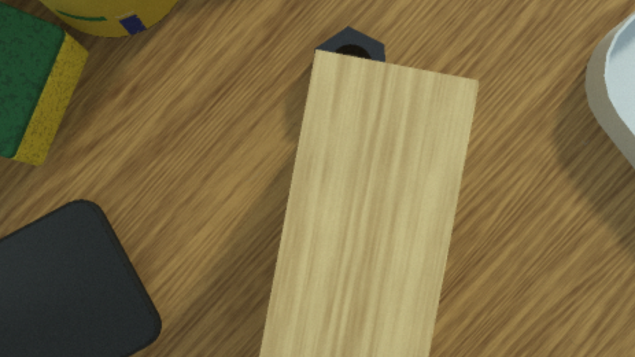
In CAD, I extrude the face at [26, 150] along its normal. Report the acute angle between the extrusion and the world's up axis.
Around 89°.
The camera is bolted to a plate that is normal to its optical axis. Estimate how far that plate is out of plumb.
Around 85°.
